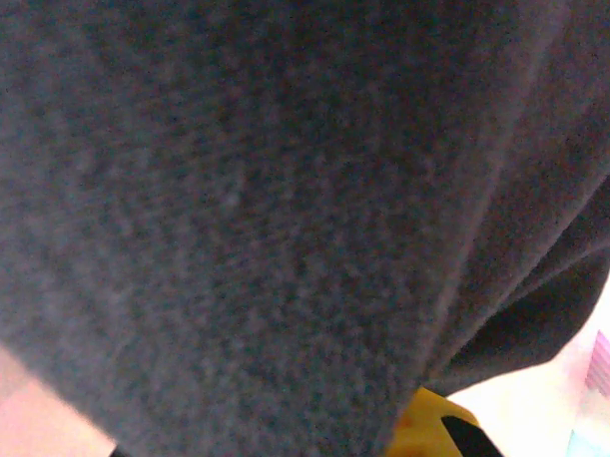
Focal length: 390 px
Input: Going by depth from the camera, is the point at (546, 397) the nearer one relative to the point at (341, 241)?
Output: no
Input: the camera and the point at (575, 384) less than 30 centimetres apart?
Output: no
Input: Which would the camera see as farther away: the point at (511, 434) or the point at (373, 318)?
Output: point at (511, 434)
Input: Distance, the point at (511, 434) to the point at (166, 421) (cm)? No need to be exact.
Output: 32
